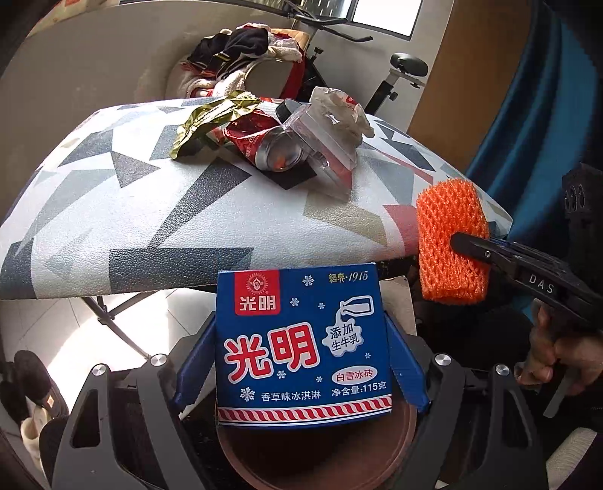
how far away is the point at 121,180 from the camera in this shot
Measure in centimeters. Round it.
That's 20 centimeters.
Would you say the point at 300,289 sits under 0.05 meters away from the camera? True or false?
false
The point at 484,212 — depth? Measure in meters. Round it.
Its depth is about 0.35 meters.
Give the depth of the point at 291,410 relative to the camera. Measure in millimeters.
86 millimeters or so.
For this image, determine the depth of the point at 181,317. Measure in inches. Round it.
23 inches or so.
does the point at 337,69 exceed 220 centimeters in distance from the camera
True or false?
false
